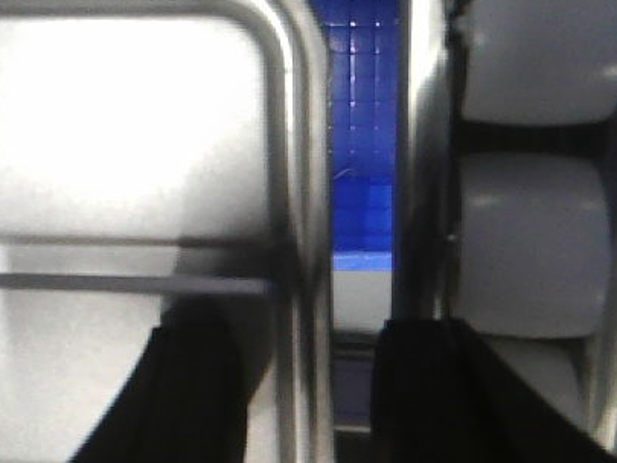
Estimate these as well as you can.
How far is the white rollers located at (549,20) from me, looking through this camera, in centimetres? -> That's 11.0 cm.
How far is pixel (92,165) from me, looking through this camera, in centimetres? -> That's 11.4 cm.
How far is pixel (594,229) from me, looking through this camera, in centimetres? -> That's 12.2 cm.
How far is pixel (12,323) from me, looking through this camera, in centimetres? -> That's 12.9 cm.
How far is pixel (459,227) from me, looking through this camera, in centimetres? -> That's 12.5 cm.
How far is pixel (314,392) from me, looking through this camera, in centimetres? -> That's 12.3 cm.
